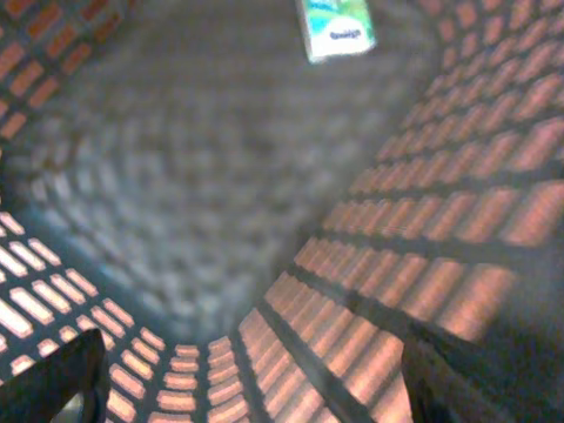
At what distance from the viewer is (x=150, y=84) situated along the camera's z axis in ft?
1.03

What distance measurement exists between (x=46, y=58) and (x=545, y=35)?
12.44 inches

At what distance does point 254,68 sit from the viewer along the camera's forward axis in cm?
33.0

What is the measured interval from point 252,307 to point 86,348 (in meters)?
0.23

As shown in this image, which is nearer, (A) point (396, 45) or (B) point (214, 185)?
(B) point (214, 185)

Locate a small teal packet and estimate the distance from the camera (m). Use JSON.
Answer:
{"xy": [338, 31], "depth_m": 0.337}

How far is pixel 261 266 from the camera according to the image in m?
0.31

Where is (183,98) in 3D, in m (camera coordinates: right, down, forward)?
(-0.083, -0.096, 0.319)

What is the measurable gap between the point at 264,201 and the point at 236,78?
110mm

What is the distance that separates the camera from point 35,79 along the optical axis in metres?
0.27

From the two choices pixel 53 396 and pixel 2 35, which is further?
pixel 2 35

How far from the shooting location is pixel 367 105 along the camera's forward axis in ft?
1.11

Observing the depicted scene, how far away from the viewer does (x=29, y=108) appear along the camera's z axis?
28.3cm

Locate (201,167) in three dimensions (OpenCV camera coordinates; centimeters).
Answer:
(-6.8, -3.7, 31.5)

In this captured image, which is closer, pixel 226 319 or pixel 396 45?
pixel 226 319

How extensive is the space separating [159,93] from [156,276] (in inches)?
6.01

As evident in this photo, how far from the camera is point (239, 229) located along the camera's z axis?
314 mm

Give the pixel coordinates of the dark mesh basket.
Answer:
[431, 235]

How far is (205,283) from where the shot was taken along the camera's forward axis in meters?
0.30
